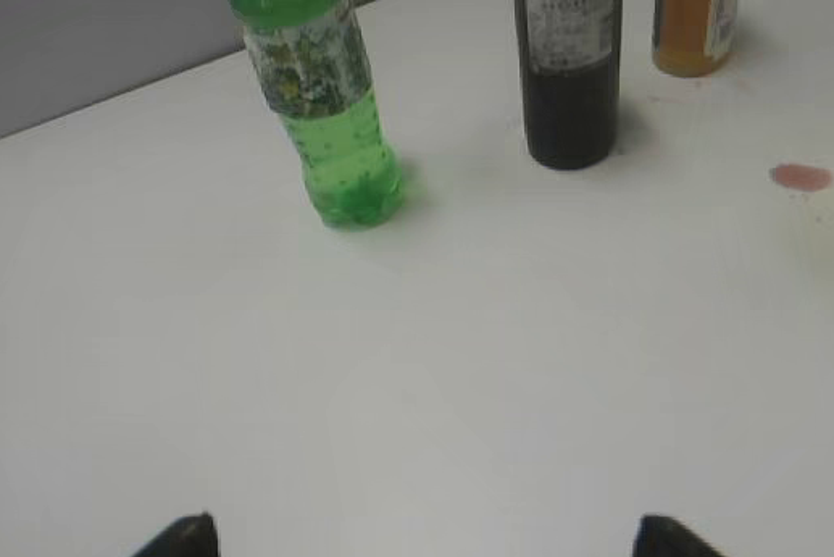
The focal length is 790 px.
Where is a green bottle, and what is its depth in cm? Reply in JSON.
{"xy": [307, 47], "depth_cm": 36.8}
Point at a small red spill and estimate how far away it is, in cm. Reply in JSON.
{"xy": [794, 176], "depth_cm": 43.2}
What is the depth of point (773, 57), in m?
0.49
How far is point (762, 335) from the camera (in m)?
0.38
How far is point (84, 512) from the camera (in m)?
0.39
